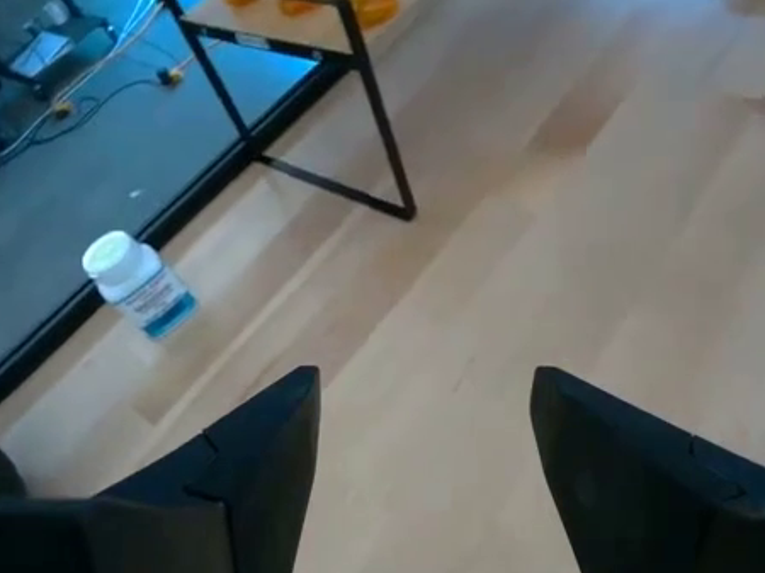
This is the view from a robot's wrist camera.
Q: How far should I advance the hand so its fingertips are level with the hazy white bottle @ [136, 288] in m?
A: 0.292 meters
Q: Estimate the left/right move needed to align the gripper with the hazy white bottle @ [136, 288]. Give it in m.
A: 0.189 meters to the left
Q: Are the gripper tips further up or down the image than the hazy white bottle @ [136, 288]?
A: down
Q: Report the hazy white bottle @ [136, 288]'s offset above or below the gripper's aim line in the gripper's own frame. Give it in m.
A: 0.073 meters down
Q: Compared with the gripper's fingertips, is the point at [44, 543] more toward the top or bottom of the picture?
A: bottom
